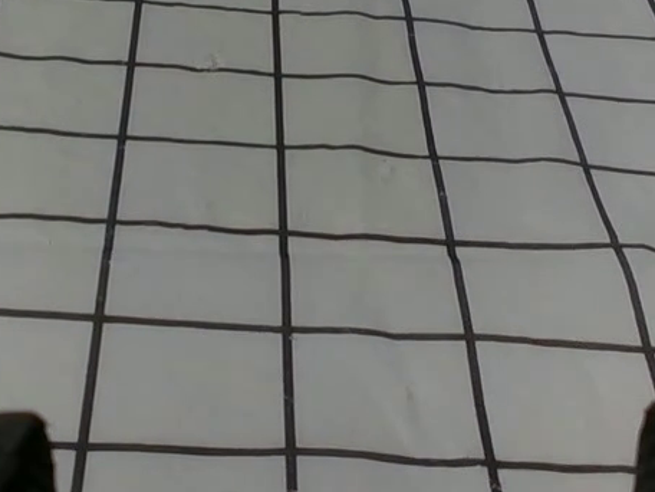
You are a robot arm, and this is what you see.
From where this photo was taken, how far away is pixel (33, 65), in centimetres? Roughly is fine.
41

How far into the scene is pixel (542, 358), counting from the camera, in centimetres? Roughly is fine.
34

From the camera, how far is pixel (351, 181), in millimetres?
386

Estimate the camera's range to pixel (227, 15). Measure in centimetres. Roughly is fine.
45

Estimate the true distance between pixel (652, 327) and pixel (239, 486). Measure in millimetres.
126

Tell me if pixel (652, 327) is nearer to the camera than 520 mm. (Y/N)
Y

